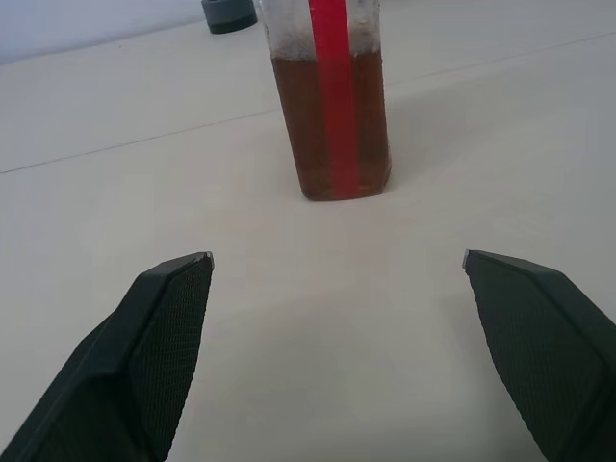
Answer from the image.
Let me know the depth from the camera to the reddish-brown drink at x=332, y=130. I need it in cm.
17.8 cm.
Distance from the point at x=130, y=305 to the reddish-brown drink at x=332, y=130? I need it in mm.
134 mm.
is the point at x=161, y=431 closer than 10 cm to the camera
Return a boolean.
True
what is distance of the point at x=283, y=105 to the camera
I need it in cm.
17.7 cm.
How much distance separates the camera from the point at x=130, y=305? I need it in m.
0.067 m.
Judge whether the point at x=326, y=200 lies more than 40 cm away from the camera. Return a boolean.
False
